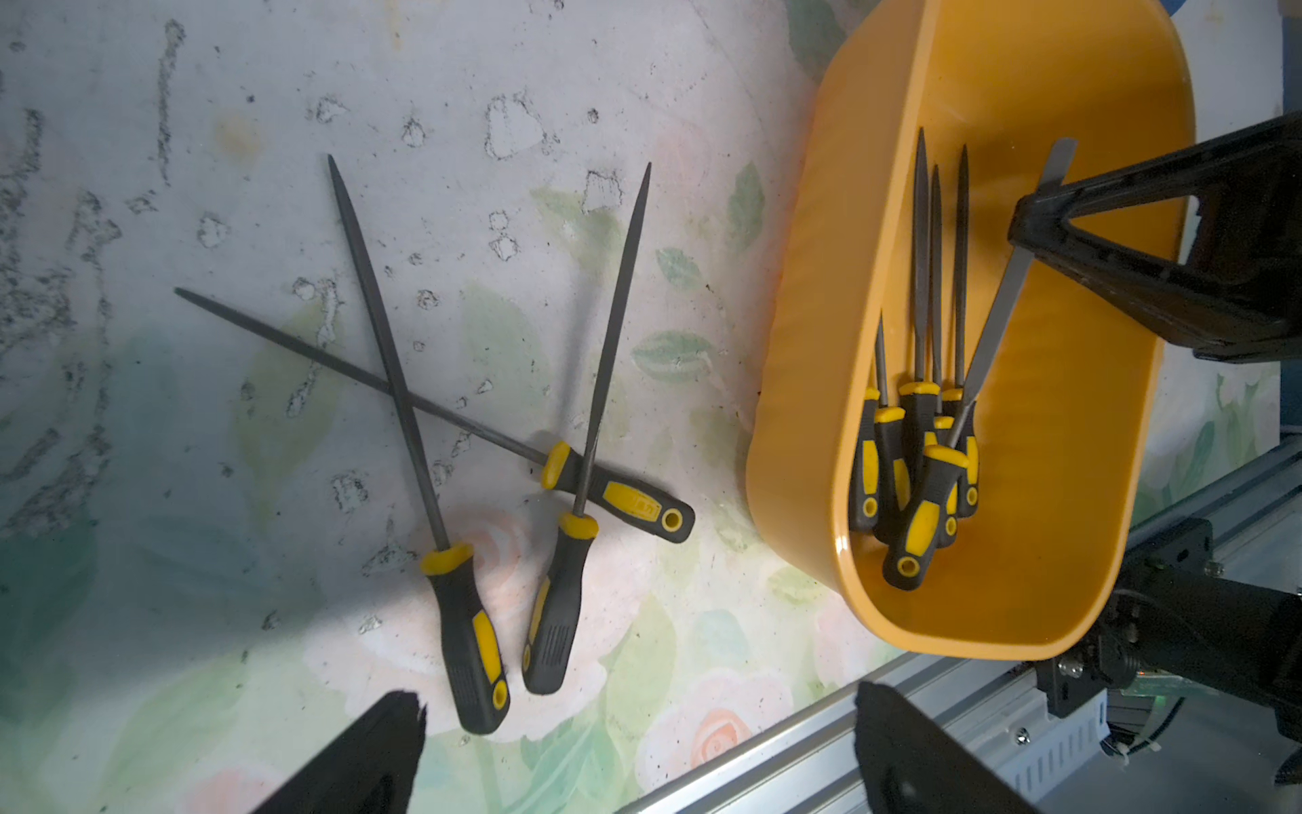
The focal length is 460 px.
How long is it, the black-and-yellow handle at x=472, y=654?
Roughly 5.8 cm.
